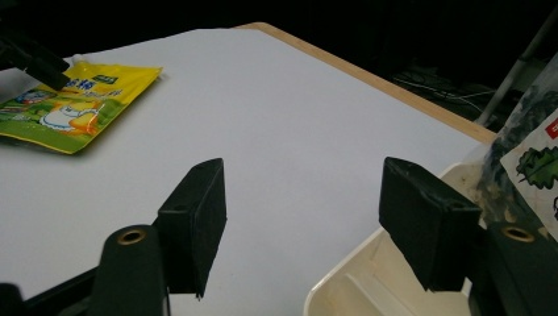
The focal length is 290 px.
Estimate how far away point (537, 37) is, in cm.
124.3
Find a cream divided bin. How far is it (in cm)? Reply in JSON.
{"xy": [390, 296], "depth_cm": 22.2}
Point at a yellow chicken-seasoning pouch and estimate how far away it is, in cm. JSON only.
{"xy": [53, 119], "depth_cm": 32.6}
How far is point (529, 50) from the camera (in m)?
1.270
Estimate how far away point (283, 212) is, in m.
0.278
